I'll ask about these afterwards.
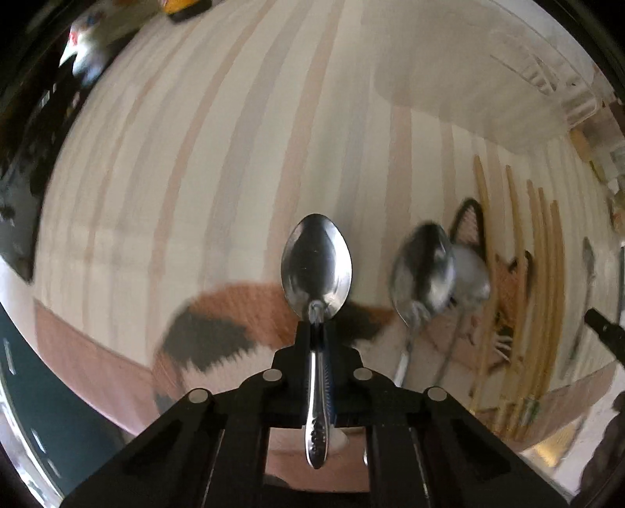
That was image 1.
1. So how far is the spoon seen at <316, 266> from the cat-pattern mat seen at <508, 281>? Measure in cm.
About 14.1 centimeters.
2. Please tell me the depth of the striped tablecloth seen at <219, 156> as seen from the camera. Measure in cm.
13.8 centimeters or so.
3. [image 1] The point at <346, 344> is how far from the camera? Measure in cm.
Roughly 13.3 centimeters from the viewpoint.
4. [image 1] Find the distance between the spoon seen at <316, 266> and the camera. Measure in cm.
12.1 centimeters.
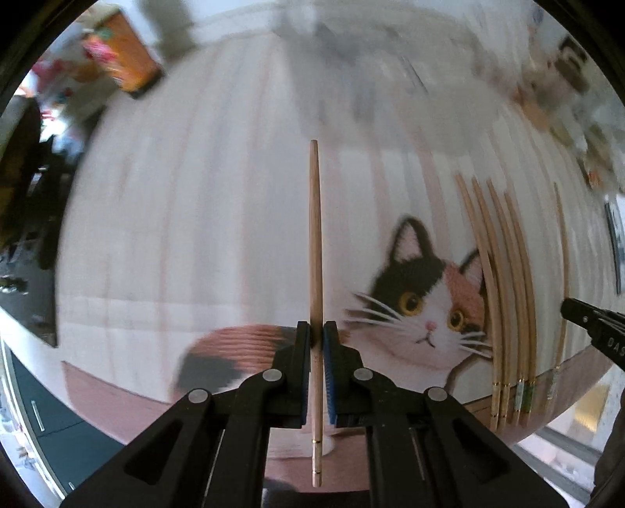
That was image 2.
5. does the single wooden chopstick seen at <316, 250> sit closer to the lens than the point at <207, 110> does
yes
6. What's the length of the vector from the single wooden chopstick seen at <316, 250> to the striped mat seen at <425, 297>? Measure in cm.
Looks like 8.0 centimeters.
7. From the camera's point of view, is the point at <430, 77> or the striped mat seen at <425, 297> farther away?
The point at <430, 77>, it's more distant.
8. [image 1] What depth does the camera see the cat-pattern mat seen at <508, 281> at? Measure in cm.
Somewhere near 13.2 centimeters.
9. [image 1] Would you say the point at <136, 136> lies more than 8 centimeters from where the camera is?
yes
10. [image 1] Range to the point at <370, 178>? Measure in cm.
Around 13.7 centimeters.
